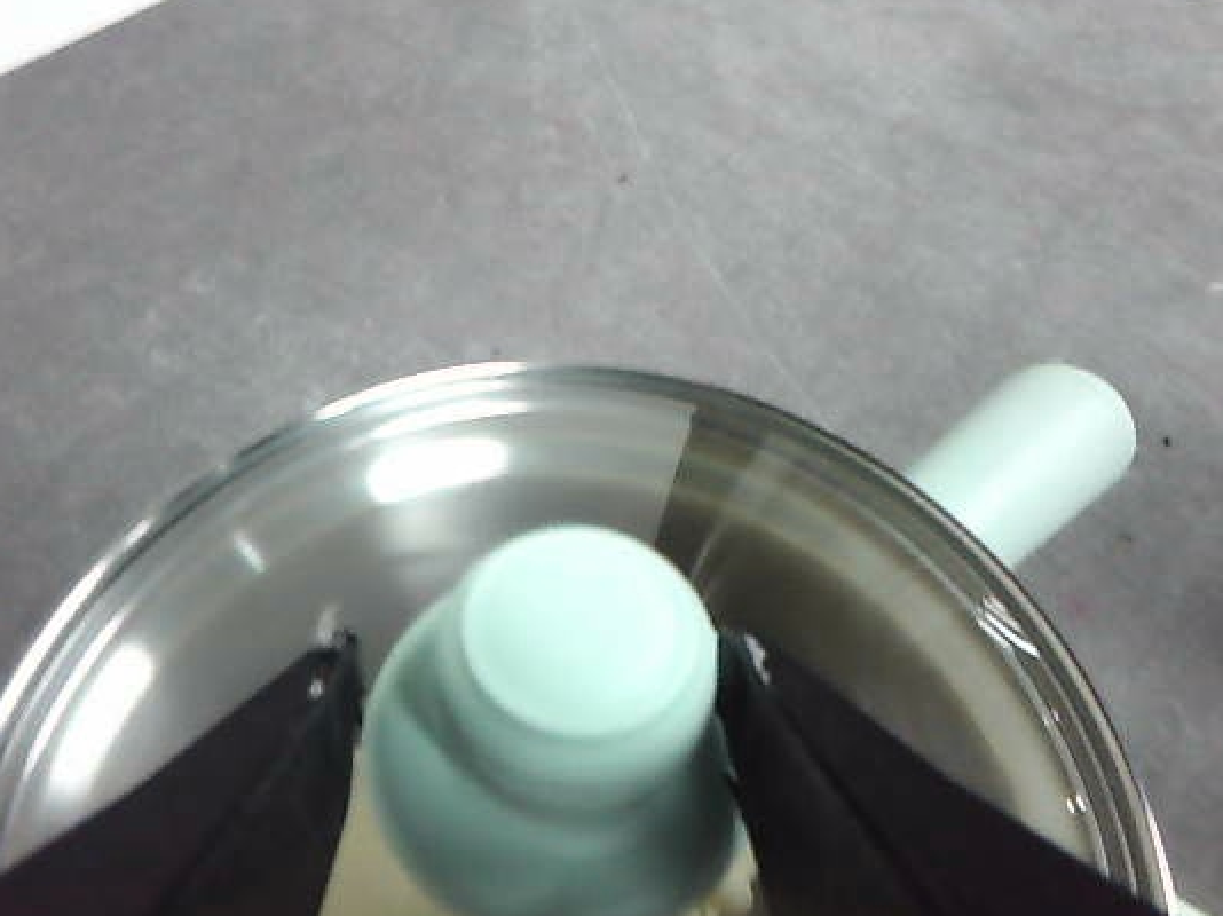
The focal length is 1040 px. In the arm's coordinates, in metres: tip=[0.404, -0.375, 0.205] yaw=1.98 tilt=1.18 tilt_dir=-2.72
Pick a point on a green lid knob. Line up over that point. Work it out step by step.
Green lid knob: at (559, 688)
Where the gripper would land: (543, 621)
Error right in the picture ≈ 0.002 m
Error up in the picture ≈ -0.021 m
Picture right, in the arm's axes = (cos(yaw), sin(yaw)) = (cos(1.98), sin(1.98)) = (-0.398, 0.917)
Picture up, in the arm's axes = (-sin(yaw), cos(yaw)) = (-0.917, -0.398)
Move = error right × picture right + error up × picture up = 0.002 × (-0.398, 0.917) + (-0.021) × (-0.917, -0.398) = (0.018, 0.010) m
Target = tip + move = (0.404, -0.375) + (0.018, 0.010) = (0.422, -0.365) m
Length of the move = √(0.018² + 0.010²) = 0.021 m
Lined up to begin with (within 0.02 m)? 0.021 ≥ 0.02, so no
